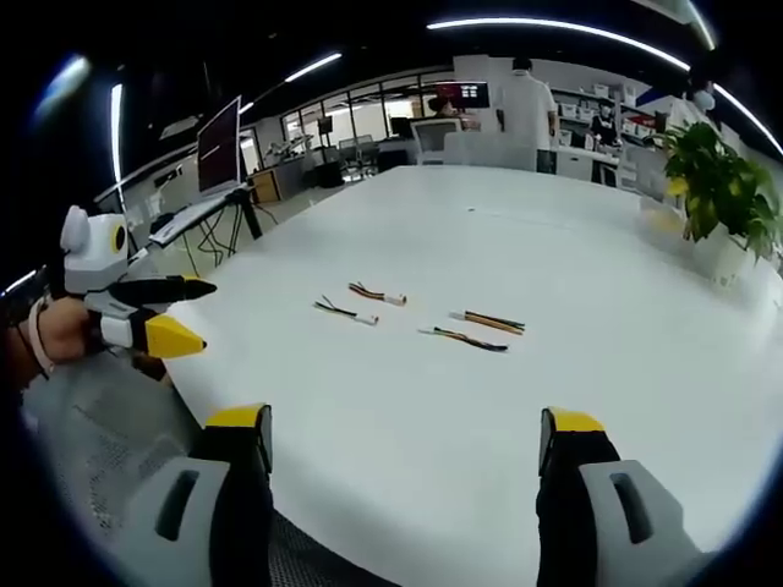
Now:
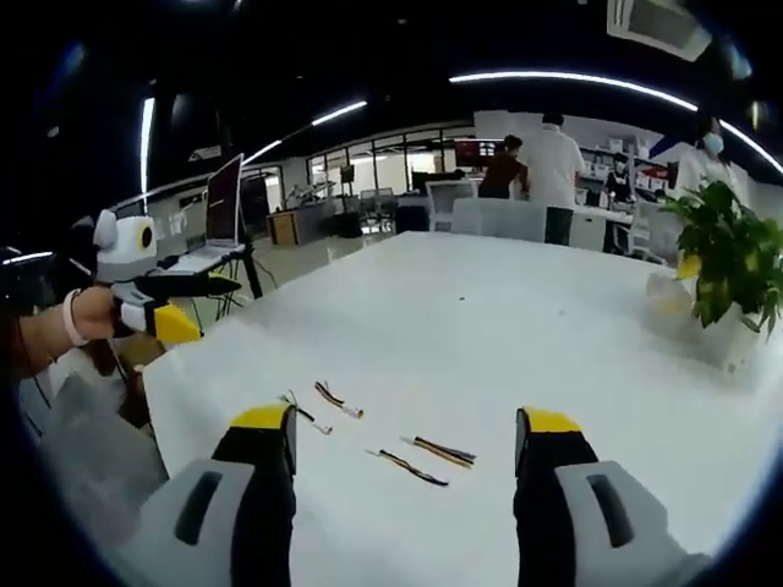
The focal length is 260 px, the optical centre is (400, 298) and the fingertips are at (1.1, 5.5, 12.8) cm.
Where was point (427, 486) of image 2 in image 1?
[486, 353]
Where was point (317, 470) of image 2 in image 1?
[368, 359]
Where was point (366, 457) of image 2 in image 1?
[419, 337]
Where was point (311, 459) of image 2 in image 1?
[362, 350]
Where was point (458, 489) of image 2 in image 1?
[517, 353]
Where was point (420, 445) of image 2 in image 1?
[471, 319]
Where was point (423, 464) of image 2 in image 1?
[479, 334]
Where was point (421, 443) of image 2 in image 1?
[472, 316]
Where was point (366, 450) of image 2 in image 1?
[418, 330]
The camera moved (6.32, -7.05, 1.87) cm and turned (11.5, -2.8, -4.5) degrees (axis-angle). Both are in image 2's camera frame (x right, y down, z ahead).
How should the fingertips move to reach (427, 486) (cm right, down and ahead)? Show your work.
Same point in image 1: (486, 353)
Lens distortion: large, but it has little effect on this depth
With the camera's turn undone = (486, 353) rotated by (-11.5, 2.8, 4.5) degrees = (500, 420)
Shift in x = 500 - 427 = 73 px
Pixels from centre = 500 - 400 = 100 px
Depth = (focal length · move right - pixels from centre · move ahead) / shift = (260 · 6.32 - 100 · 1.87) / 73 = (1643.2 - 187) / 73 = 1456.2 / 73 = 19.9 cm
Right of the camera ≈ 2.6 cm
Down from the camera ≈ 17.9 cm
From the fingertips = (right, down, depth) - fingertips = (2.6, 17.9, 19.9) - (1.1, 5.5, 12.8) = (1.5, 12.4, 7.1) cm
Is that point where the fingertips would close? no
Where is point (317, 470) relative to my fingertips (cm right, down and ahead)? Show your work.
Same point in image 1: (368, 359)
Lens distortion: too large to triangulate
Estimated depth ≈ 21.4 cm
Right of the camera ≈ -8.5 cm
Down from the camera ≈ 17.7 cm
From the fingertips = (right, down, depth) - fingertips = (-8.5, 17.7, 21.4) - (1.1, 5.5, 12.8) = (-9.6, 12.2, 8.6) cm
Is that point where the fingertips would close? no
